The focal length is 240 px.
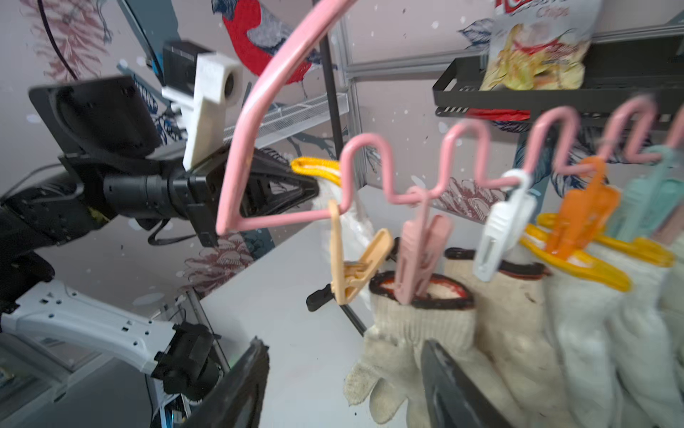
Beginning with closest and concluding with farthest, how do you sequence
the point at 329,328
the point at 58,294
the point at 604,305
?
the point at 604,305 < the point at 58,294 < the point at 329,328

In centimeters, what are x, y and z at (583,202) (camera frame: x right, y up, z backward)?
(15.1, 0.5, -15.0)

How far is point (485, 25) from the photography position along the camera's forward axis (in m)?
0.55

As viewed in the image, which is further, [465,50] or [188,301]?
[188,301]

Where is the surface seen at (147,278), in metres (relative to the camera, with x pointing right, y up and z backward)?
(-0.530, -0.169, -0.648)

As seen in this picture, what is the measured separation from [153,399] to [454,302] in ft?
2.13

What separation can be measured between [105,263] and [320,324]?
539 mm

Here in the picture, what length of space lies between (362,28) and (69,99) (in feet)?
2.56

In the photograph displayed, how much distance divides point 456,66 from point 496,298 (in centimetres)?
57.7

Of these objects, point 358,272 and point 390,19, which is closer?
point 358,272

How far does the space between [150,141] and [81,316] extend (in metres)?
0.33

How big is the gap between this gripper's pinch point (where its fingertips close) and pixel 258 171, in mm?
159

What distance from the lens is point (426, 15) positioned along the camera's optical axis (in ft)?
2.04

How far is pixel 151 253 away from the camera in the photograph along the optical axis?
63.7 centimetres

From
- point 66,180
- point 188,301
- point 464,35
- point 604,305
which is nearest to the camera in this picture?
point 604,305

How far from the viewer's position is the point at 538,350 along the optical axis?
0.546 ft

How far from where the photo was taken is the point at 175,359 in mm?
394

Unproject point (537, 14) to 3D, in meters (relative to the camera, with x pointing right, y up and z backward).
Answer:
(0.315, 0.297, -0.388)

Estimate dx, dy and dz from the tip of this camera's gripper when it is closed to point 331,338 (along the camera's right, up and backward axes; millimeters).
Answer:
(-27, -207, -430)

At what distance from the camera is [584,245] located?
16.1 centimetres

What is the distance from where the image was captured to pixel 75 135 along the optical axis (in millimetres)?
194

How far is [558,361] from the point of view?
17.5cm

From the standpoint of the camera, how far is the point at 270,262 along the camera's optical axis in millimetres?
757

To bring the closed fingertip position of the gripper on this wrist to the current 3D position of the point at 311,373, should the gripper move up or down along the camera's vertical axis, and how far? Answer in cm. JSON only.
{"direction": "down", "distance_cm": 24.9}

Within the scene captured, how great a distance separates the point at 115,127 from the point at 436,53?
0.71m

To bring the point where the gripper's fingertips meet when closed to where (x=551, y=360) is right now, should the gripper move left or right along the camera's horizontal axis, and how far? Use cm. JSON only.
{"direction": "right", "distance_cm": 14.5}

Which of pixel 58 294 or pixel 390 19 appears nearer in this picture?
pixel 58 294
